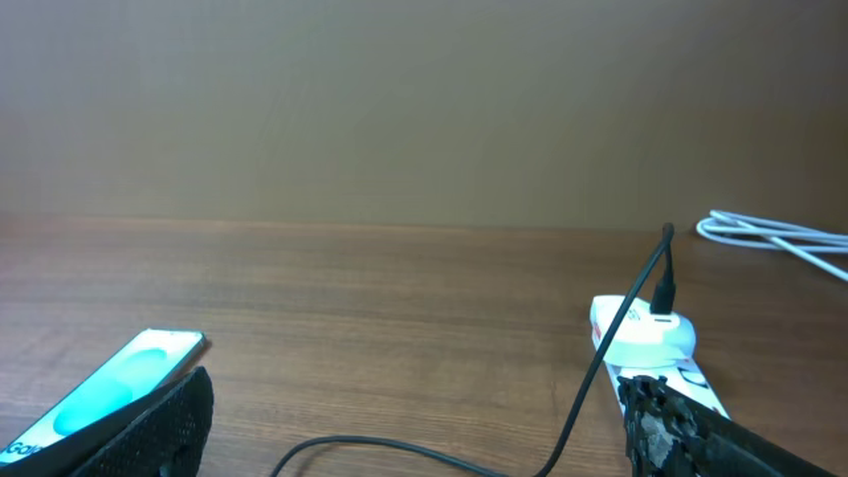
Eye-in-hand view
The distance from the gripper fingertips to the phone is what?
It measures 0.375 metres.
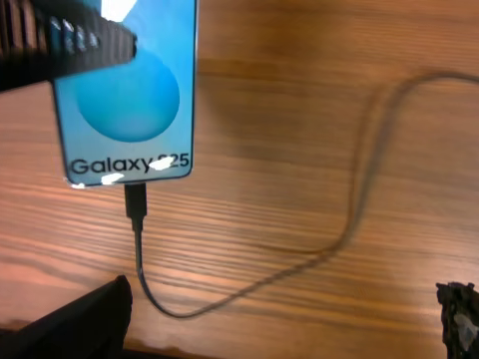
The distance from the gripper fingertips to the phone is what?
It measures 0.138 metres.
